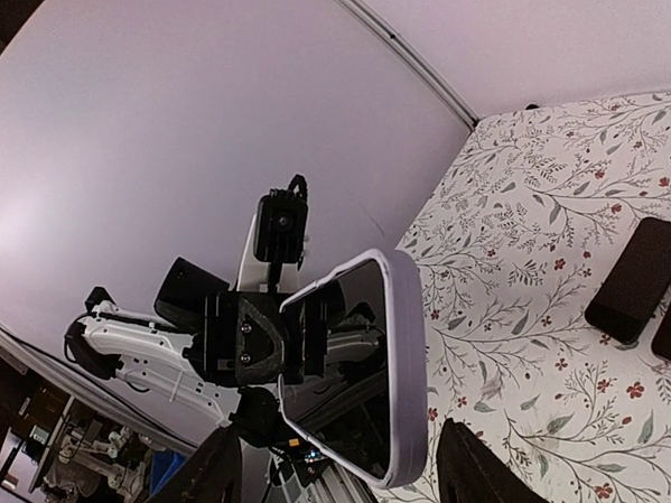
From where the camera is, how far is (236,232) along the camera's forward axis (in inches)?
29.16

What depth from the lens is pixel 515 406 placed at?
36.0cm

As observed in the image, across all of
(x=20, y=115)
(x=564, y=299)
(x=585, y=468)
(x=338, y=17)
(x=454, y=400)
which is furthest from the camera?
(x=338, y=17)

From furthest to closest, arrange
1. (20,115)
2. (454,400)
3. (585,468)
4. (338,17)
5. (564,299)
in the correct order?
1. (338,17)
2. (20,115)
3. (454,400)
4. (564,299)
5. (585,468)

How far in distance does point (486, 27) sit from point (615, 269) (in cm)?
49.1

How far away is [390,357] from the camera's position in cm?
10.0

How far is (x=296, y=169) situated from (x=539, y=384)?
0.592 m

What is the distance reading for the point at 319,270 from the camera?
2.661ft

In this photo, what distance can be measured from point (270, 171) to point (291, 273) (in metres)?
0.494

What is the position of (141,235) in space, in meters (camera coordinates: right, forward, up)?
(-0.376, 0.677, 0.030)

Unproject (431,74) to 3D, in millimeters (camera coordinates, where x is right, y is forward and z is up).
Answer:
(224, 804, 410)

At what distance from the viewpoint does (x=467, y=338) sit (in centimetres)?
48.1

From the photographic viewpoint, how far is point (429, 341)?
539 mm

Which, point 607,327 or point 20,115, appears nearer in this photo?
point 607,327

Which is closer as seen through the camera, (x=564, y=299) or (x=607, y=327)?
(x=607, y=327)

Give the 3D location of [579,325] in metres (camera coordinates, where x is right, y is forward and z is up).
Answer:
(0.265, 0.352, -0.080)

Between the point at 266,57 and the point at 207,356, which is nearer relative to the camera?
the point at 207,356

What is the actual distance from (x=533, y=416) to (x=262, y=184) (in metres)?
0.617

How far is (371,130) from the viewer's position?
80.3 cm

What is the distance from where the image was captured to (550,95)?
0.614 metres

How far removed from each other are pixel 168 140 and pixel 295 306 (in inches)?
23.34

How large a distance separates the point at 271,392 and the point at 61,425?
2.111 ft

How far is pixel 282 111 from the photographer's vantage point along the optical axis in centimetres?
73.3
